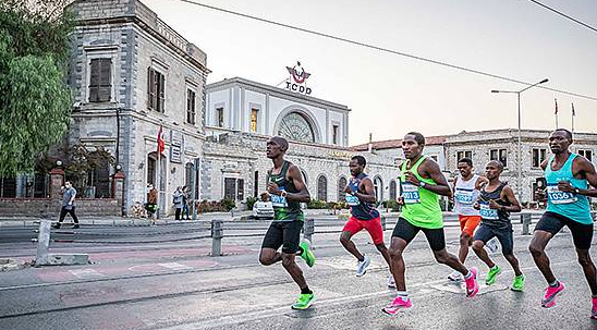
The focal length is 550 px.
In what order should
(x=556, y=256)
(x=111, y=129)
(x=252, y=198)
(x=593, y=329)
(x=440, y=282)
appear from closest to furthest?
(x=593, y=329)
(x=440, y=282)
(x=556, y=256)
(x=111, y=129)
(x=252, y=198)

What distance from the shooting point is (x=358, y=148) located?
254 feet

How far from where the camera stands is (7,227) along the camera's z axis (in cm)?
2082

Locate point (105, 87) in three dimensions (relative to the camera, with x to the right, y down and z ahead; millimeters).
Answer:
(-10002, -4002, 28185)

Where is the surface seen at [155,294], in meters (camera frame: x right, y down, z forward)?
(-1.89, 1.71, 7.22)

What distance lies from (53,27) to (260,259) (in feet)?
80.2

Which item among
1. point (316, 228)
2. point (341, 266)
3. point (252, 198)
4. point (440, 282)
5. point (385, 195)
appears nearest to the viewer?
point (440, 282)

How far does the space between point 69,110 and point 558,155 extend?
24971mm

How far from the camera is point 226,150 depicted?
125 feet

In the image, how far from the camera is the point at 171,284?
8.04 metres

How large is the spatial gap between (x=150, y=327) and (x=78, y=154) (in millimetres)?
23347

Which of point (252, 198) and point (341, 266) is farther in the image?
point (252, 198)

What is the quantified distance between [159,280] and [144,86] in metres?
22.2

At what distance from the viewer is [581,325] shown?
18.7ft

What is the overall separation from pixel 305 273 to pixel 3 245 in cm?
929

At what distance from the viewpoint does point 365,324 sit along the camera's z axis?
18.4 ft

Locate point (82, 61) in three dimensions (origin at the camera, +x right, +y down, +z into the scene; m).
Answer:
(-11.32, -5.42, 28.49)

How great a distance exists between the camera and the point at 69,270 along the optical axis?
9560 mm

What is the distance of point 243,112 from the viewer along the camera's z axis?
50257mm

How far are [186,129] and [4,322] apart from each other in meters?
29.3

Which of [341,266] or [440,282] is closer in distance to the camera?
[440,282]

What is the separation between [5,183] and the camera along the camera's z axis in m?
25.8

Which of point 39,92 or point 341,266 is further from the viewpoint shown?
point 39,92
